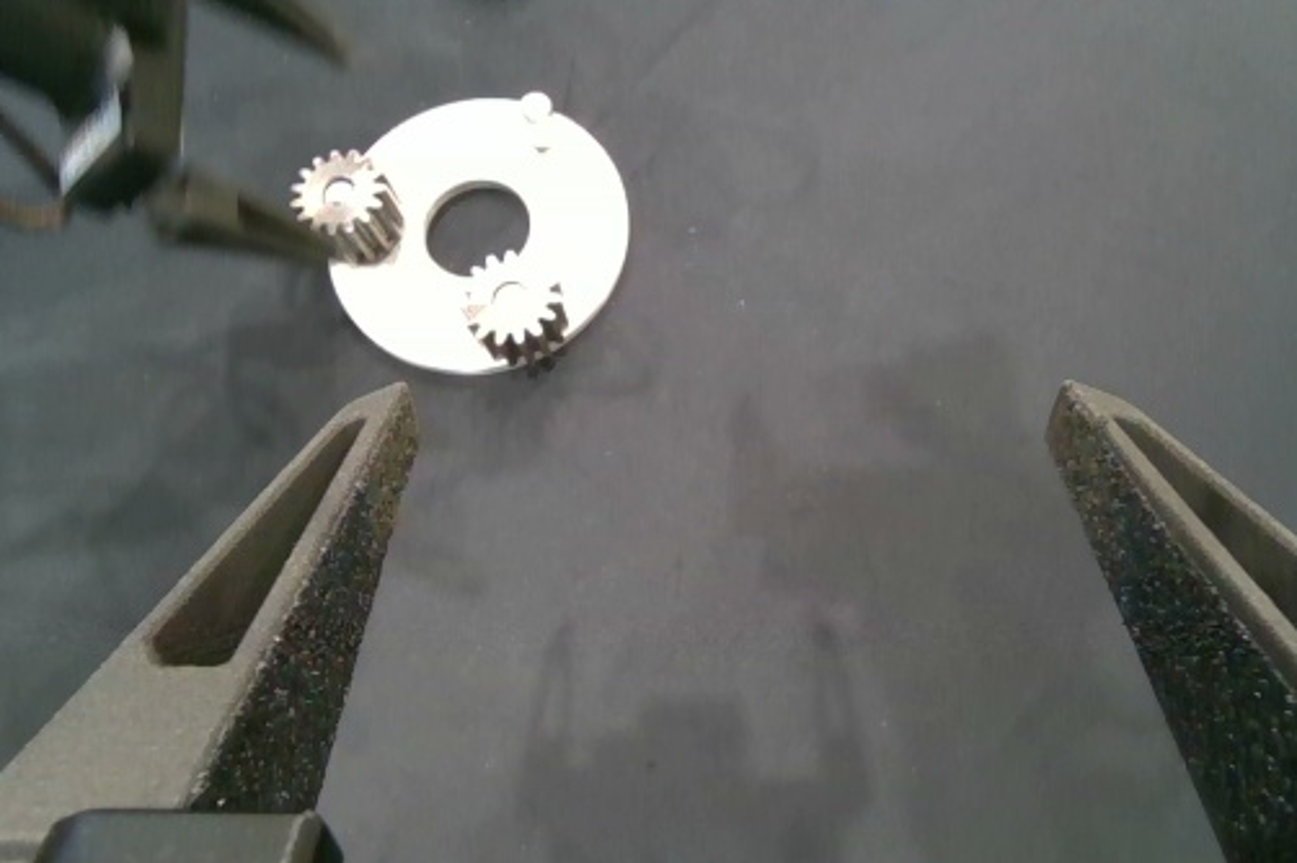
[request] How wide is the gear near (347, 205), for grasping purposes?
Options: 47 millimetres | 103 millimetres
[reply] 47 millimetres
